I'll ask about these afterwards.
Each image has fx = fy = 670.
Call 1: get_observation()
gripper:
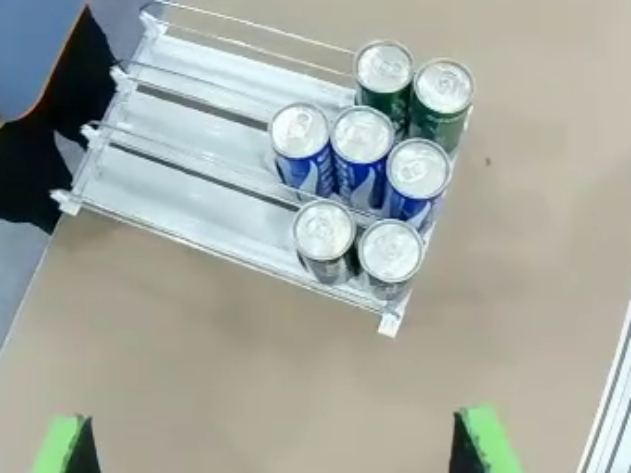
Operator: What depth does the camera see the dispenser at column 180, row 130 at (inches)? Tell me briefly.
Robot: Maybe 27.6 in.
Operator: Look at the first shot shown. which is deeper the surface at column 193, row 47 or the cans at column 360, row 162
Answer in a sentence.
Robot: That would be the surface at column 193, row 47.
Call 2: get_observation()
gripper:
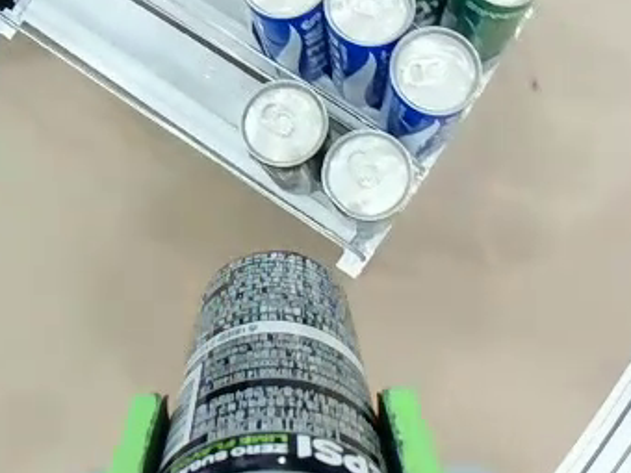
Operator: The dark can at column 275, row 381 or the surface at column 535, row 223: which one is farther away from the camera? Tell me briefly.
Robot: The surface at column 535, row 223.
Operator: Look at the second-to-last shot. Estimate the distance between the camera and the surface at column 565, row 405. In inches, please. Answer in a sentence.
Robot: The depth is 24.1 in.
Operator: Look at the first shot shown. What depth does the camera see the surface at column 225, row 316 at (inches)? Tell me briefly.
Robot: Roughly 25.8 in.
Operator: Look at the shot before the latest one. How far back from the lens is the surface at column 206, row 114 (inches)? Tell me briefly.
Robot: Around 27.8 in.
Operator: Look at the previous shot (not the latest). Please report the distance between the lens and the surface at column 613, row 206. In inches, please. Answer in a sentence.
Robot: It's 25.9 in away.
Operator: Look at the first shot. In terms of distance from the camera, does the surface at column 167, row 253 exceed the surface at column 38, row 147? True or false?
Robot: False
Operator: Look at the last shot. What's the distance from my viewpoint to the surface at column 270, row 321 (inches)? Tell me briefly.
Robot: Depth: 6.0 in.
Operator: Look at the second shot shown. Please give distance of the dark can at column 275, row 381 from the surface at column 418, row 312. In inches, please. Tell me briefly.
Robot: About 14.7 in apart.
